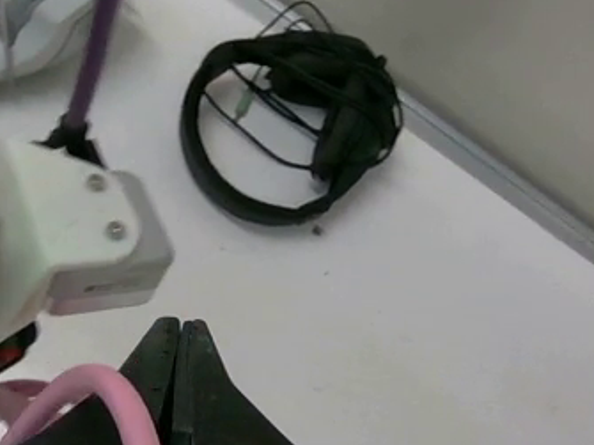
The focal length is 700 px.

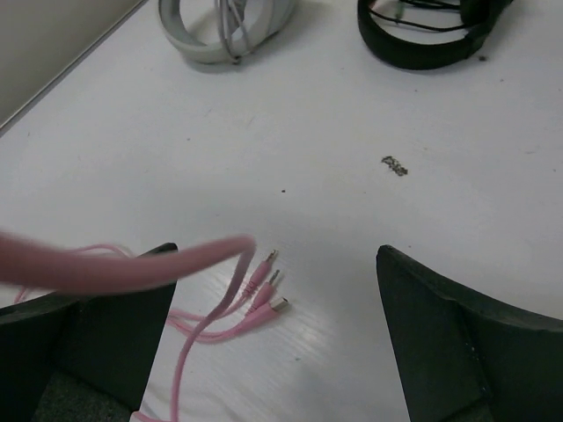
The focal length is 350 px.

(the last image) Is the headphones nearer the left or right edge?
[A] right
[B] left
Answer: A
